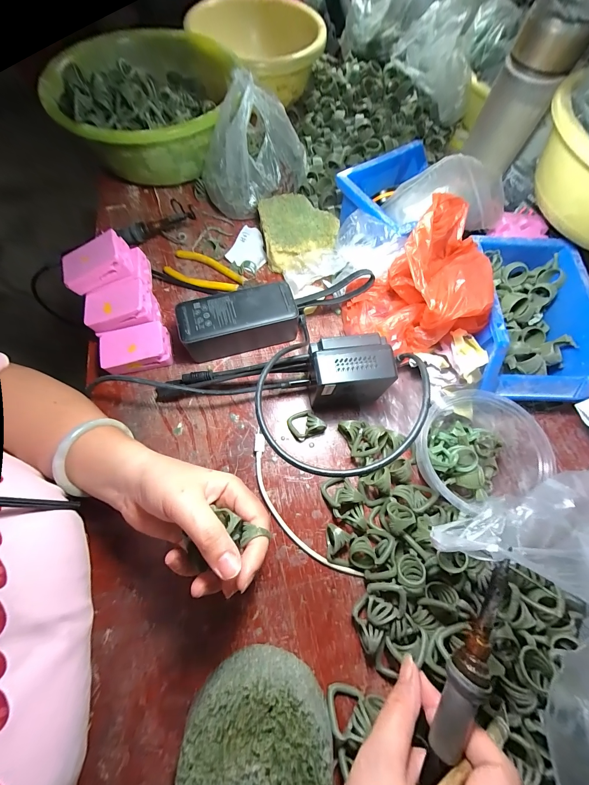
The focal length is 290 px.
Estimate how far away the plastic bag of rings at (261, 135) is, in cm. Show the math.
Endpoints: (243, 68), (243, 219)
Real size ≈ 20.1 cm
Size in the image = 219 − 68 = 151 px
Depth = focal length × real size ÷ size in the image = 290 × 20.1 ÷ 151 = 38.6 cm
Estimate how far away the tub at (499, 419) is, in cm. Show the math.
Endpoints: (421, 475), (535, 418)
Real size ≈ 12.6 cm
Size in the image = √((535 − 421)² + (475 − 418)²) = 127 px
Depth = focal length × real size ÷ size in the image = 290 × 12.6 ÷ 127 = 28.8 cm
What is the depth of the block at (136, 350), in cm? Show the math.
Endpoints: (99, 355), (170, 342)
Real size ≈ 8.4 cm
Size in the image = √((170 − 99)² + (355 − 342)²) = 72 px
Depth = focal length × real size ÷ size in the image = 290 × 8.4 ÷ 72 = 33.8 cm
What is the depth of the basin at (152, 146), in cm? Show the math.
Endpoints: (37, 89), (228, 89)
Real size ≈ 27.6 cm
Size in the image = 228 − 37 = 191 px
Depth = focal length × real size ÷ size in the image = 290 × 27.6 ÷ 191 = 41.9 cm
